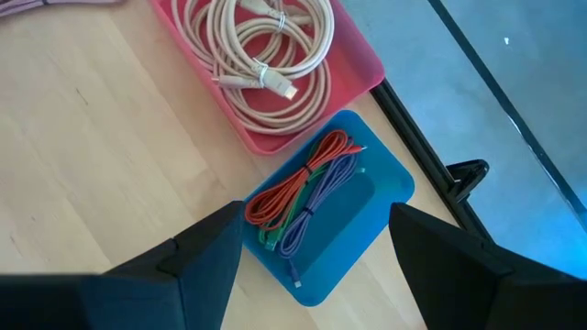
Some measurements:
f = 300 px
Input: need to line the fingers up with the blue bin @ (349, 219), which way, left or right?
Output: right
Input: Figure out the distance from the fingertips to the pink bin @ (358, 73). (Unit: cm) Just the number.
Output: 33.0
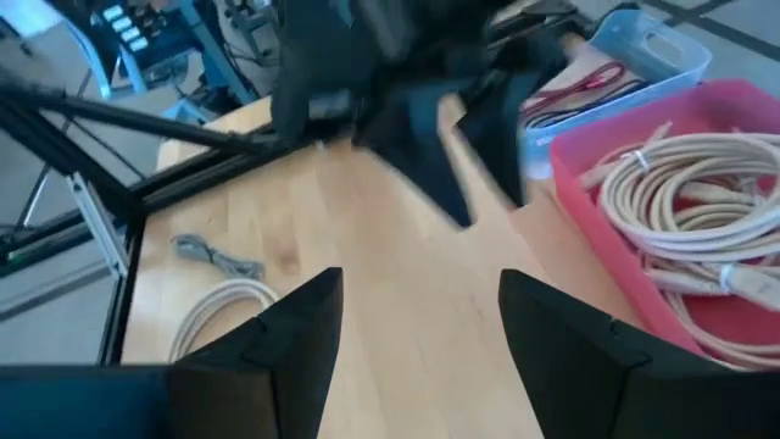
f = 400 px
Input: need to line the fingers up with the pink bin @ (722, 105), which way, left or right?
Output: right
